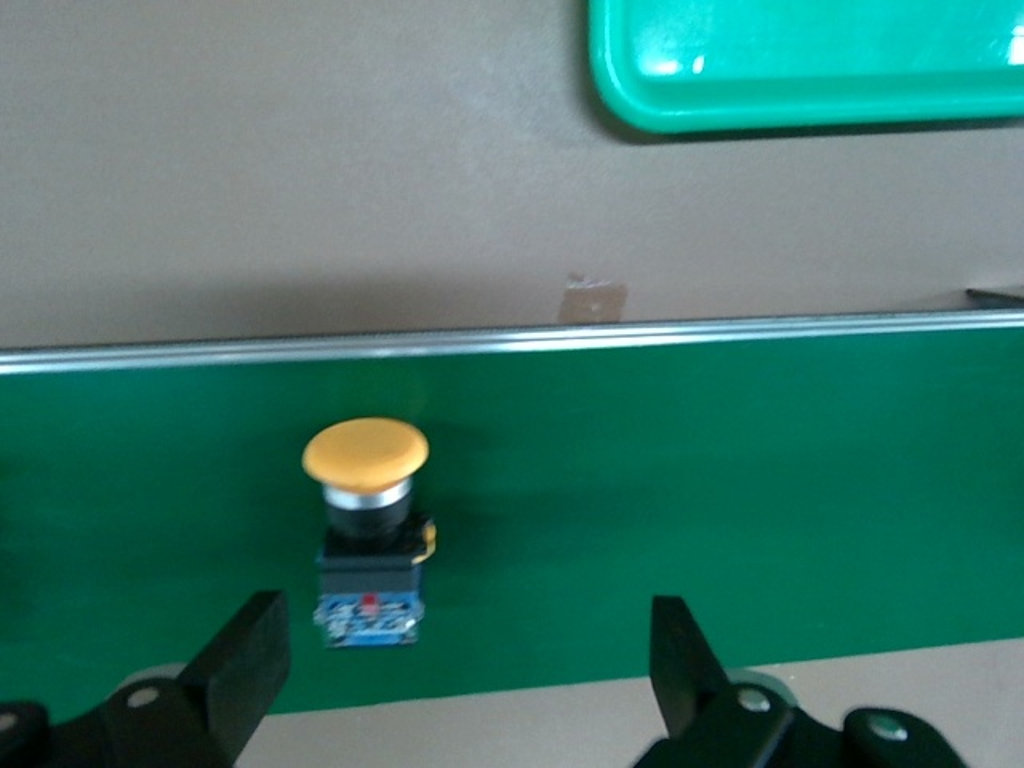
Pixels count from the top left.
The yellow button is approximately 3.9 cm in width.
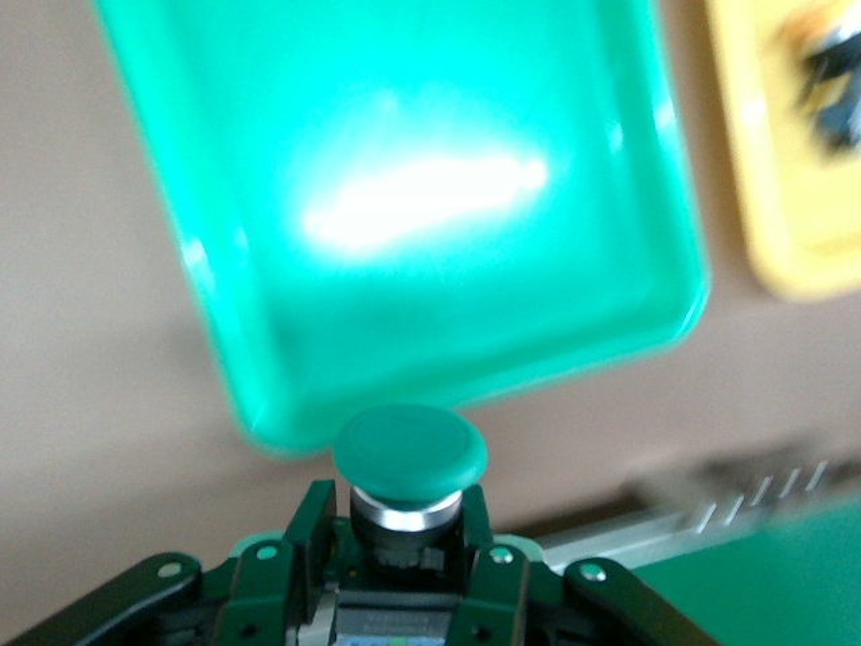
The green-capped button is approximately 3.9 cm in width.
